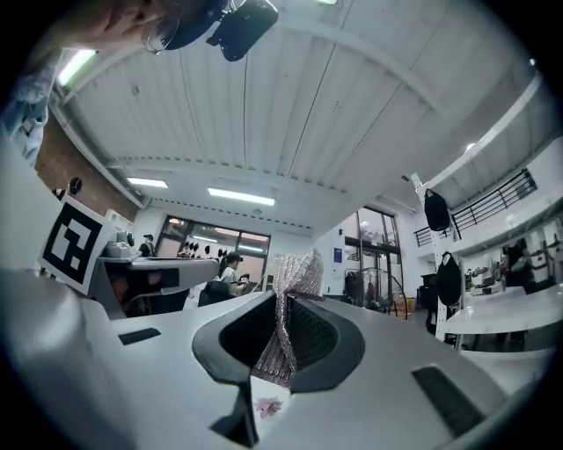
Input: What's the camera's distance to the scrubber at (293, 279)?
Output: Approximately 0.10 metres
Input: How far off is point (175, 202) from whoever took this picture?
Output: Approximately 3.39 metres
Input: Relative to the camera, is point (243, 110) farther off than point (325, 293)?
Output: Nope
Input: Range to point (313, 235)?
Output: Approximately 3.75 metres
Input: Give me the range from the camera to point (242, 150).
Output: Approximately 1.72 metres
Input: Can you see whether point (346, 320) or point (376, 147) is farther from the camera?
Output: Point (376, 147)
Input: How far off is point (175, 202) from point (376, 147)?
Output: Approximately 4.92 metres
